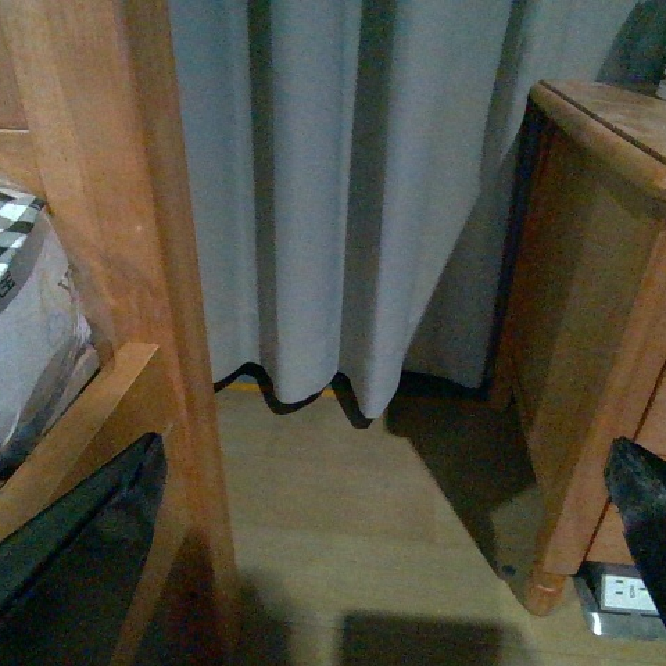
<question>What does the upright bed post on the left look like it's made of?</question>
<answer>It looks like it's made of wood.</answer>
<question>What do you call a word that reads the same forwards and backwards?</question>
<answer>A palindrome</answer>
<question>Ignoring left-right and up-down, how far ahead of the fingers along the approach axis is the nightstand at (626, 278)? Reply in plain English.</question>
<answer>309mm in the pointing direction.</answer>
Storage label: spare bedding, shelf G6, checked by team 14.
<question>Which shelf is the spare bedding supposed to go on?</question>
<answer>Shelf G6</answer>
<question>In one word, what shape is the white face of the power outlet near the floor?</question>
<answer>Rectangular</answer>
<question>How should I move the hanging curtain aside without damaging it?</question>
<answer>Slide it gently sideways</answer>
